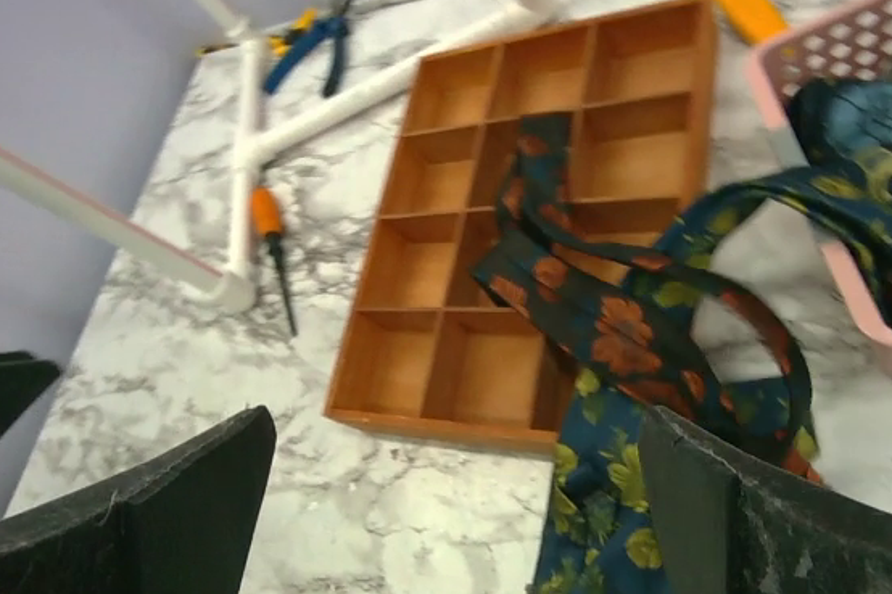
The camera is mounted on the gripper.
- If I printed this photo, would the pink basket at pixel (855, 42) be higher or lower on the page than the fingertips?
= Higher
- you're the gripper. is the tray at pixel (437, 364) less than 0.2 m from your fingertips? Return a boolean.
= False
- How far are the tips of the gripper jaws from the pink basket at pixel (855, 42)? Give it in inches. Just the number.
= 15.2
